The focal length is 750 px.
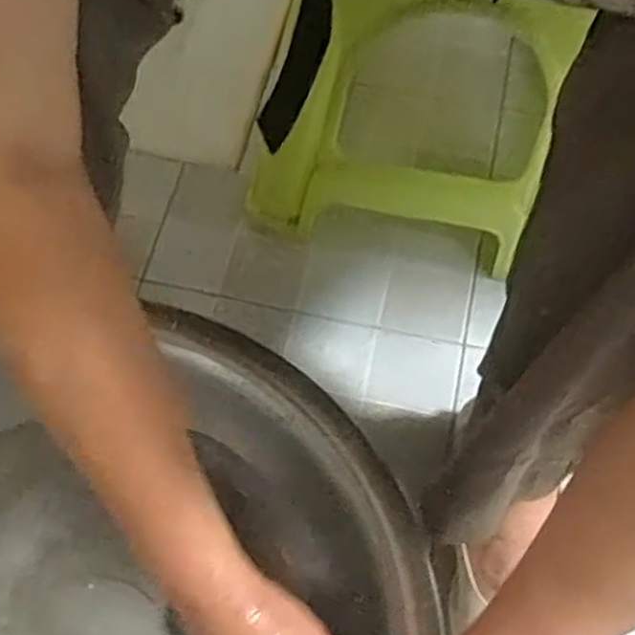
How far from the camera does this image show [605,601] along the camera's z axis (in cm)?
30.5

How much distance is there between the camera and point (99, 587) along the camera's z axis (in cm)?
53.0

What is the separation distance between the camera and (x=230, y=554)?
330 millimetres

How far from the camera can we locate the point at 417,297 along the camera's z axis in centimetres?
72.7

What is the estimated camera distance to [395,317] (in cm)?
71.2

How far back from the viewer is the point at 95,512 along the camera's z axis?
557 millimetres

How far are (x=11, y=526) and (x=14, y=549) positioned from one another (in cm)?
1.8

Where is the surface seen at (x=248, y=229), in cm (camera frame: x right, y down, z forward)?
(-7.1, -7.6, 73.9)

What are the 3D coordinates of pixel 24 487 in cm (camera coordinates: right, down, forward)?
(-22.9, 13.2, 54.2)

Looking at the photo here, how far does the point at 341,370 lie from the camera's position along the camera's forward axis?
0.674m

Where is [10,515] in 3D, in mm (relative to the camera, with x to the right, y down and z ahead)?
(-237, 153, 531)

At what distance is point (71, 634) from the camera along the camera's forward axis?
1.646ft

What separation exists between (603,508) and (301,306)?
0.422m

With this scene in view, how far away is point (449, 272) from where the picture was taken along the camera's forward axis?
2.436 feet
